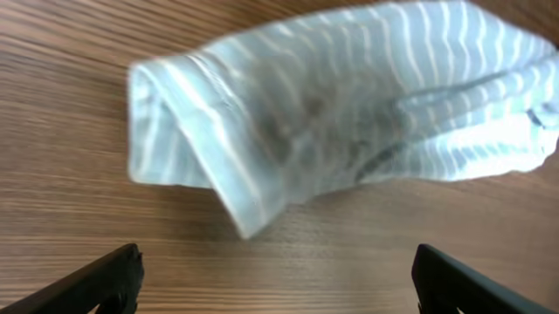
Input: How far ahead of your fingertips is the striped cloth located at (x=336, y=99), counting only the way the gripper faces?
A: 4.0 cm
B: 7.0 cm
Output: B: 7.0 cm
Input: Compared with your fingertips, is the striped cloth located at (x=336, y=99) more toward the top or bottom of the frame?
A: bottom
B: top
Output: B: top
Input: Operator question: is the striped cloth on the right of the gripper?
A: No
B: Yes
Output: B: Yes
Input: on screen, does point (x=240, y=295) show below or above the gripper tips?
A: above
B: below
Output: B: below
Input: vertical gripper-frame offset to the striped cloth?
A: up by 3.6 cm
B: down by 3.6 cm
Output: A: up by 3.6 cm
